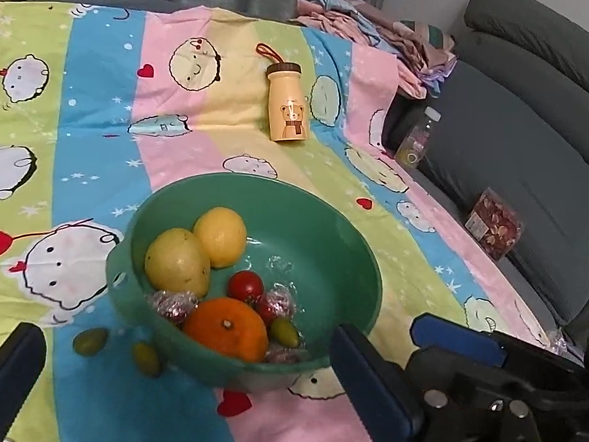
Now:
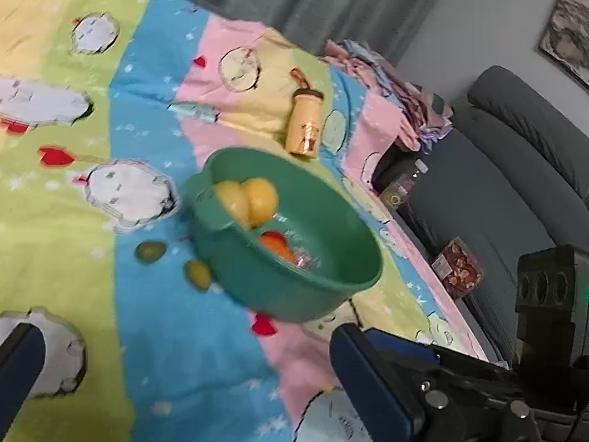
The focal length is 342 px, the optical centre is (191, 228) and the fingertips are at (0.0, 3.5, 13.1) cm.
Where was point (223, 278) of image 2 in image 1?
[175, 358]
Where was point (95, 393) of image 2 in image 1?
out of view
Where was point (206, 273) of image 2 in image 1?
[154, 357]
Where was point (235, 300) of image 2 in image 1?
[196, 379]
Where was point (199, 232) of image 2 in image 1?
[142, 307]
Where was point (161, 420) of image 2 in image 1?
out of view
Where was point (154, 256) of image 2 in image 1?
[95, 347]
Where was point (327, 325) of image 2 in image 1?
[320, 376]
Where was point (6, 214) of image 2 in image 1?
out of view
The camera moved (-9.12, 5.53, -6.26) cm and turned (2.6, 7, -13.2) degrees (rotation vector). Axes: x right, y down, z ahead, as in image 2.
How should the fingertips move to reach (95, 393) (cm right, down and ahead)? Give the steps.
In image 1: out of view, so can't triangulate
Depth by eye ≈ 18.5 cm
Right of the camera ≈ -5.8 cm
Down from the camera ≈ 10.1 cm
From the fingertips = (right, down, depth) − fingertips = (-5.8, 10.1, 18.5) − (0.0, 3.5, 13.1) = (-5.8, 6.6, 5.4) cm
Between the fingers? no
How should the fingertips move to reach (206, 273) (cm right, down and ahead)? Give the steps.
In image 1: (154, 357)
Lens distortion: small
Without the rotation = (154, 357) rotated by (-2.6, -7, 13.2) degrees = (78, 361)
Disparity in x = 78 − 206 = -128 px
Pixels from centre = 78 − 191 = -113 px
Depth = (focal length × move right − pixels from centre × move ahead) ÷ disparity = (342 × (-9.12) − (-113) × (-6.26)) ÷ (-128) = (-3119.04 − 707.38) ÷ (-128) = -3826.42 ÷ (-128) = 29.9 cm
Right of the camera = (x − centre x) × depth ÷ focal length = (206 − 191) × 29.9 ÷ 342 = 1.3 cm
Down from the camera = (y − centre y) × depth ÷ focal length = (273 − 228) × 29.9 ÷ 342 = 3.9 cm
From the fingertips = (right, down, depth) − fingertips = (1.3, 3.9, 29.9) − (0.0, 3.5, 13.1) = (1.3, 0.4, 16.8) cm
Between the fingers? no
